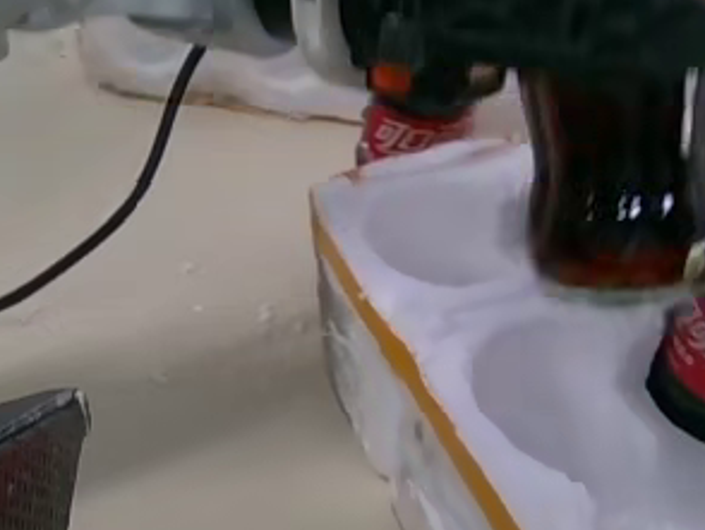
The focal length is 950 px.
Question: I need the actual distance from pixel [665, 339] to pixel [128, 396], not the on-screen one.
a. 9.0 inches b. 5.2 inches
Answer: a

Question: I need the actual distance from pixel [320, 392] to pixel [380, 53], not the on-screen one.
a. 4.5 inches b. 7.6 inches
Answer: b

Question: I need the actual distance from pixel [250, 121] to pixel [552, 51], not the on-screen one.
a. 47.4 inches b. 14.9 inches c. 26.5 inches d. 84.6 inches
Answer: b

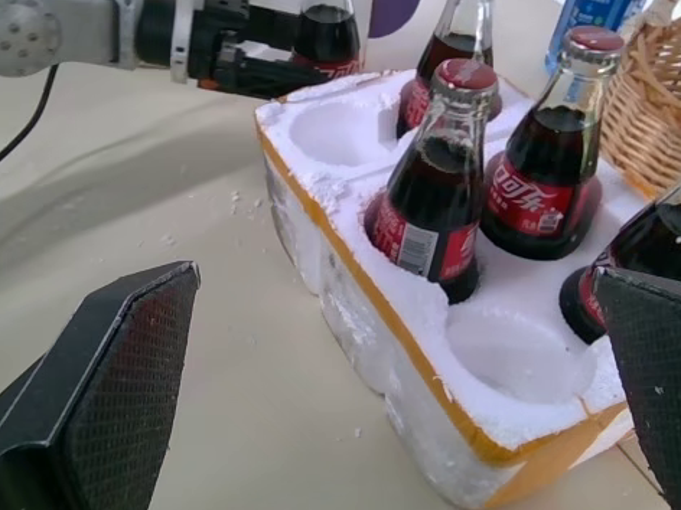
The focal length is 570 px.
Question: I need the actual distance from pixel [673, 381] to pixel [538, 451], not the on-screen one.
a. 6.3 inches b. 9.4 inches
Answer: a

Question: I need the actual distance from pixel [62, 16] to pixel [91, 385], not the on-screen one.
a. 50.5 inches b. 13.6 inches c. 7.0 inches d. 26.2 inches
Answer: b

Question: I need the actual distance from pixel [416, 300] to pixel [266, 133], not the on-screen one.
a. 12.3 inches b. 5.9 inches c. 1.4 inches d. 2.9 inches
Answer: b

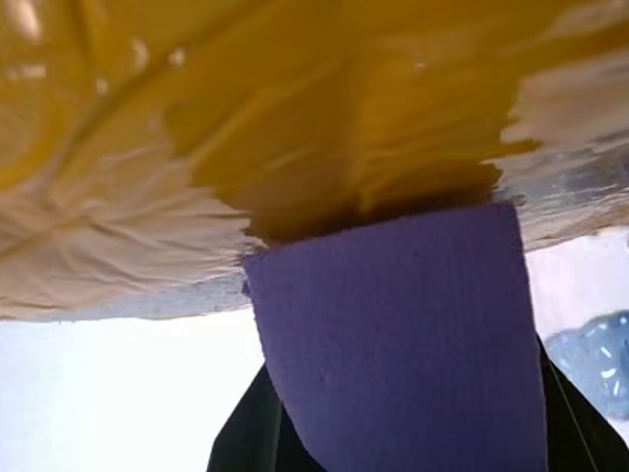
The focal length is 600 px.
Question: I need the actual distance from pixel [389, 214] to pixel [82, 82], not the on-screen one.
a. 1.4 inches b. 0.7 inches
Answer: a

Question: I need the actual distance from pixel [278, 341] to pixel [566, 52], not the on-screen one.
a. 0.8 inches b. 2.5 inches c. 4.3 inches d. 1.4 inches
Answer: d

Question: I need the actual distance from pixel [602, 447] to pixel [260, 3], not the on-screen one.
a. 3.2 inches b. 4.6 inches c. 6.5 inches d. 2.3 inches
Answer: d

